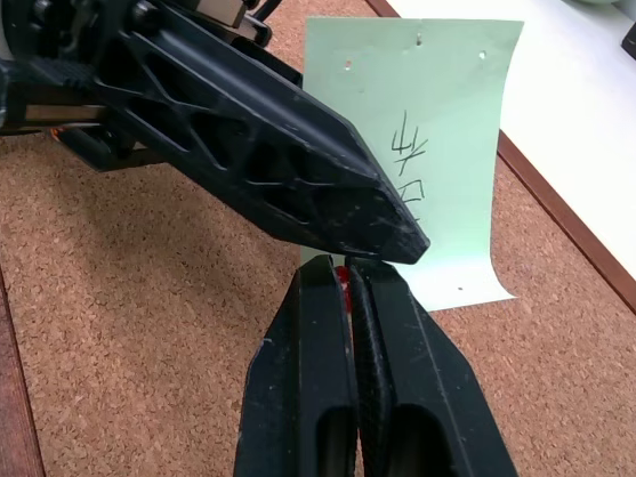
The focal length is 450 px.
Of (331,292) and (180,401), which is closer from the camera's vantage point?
(331,292)

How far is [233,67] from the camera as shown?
94mm

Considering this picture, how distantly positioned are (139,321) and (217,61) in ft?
0.310

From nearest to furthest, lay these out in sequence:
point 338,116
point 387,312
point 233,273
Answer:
point 387,312 → point 338,116 → point 233,273

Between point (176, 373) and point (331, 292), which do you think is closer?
point (331, 292)

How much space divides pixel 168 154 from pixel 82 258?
0.081 metres

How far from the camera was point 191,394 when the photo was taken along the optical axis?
0.142 m

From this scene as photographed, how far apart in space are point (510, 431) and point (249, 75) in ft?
0.529

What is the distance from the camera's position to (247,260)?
176mm

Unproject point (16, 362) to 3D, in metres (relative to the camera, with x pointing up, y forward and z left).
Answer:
(-0.037, 0.128, 0.090)

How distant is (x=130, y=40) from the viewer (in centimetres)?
9.2

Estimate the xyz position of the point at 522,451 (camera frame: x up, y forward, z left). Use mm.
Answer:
(-80, 172, -76)

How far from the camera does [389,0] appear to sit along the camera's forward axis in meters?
0.374

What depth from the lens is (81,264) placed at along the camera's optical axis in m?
0.153

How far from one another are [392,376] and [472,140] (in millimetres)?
100

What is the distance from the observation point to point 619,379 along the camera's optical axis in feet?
0.682

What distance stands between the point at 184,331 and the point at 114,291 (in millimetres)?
28

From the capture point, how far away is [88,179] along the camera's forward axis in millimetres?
172

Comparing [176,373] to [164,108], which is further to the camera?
[176,373]

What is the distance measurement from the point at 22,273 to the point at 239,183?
10.0cm

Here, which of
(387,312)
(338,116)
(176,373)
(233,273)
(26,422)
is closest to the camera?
(387,312)

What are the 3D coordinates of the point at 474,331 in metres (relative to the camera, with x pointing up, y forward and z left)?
(-0.040, 0.195, -0.066)

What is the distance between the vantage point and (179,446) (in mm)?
133
